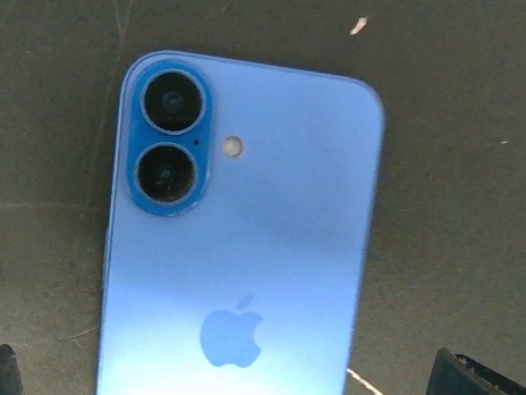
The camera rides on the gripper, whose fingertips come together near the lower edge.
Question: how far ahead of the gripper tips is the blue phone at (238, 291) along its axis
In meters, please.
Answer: 0.030 m in the pointing direction.

